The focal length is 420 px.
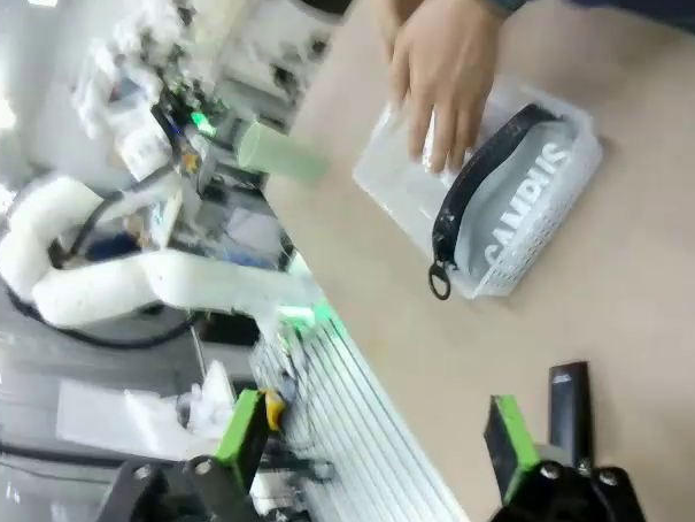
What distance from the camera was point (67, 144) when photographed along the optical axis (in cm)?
297.6

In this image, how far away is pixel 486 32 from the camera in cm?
32.9

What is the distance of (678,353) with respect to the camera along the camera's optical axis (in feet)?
0.904

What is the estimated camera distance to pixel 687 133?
0.285 metres

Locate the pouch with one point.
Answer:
(524,208)

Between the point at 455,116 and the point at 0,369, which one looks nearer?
the point at 455,116

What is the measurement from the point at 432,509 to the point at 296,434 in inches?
16.99

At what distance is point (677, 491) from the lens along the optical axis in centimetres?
23.9

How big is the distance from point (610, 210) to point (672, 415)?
8.06 inches

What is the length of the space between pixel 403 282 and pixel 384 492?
0.499 meters

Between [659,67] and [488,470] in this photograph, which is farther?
[488,470]

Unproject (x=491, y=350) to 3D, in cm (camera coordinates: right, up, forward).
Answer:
(16.9, -10.3, 46.5)

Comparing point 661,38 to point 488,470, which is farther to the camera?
point 488,470

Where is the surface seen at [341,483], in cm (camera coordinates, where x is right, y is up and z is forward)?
(-1.3, -52.5, 89.7)

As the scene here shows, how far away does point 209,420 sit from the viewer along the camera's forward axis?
1.113 m

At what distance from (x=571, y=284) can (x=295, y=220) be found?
663 mm

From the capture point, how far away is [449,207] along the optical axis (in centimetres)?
39.0

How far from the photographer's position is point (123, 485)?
8.0cm
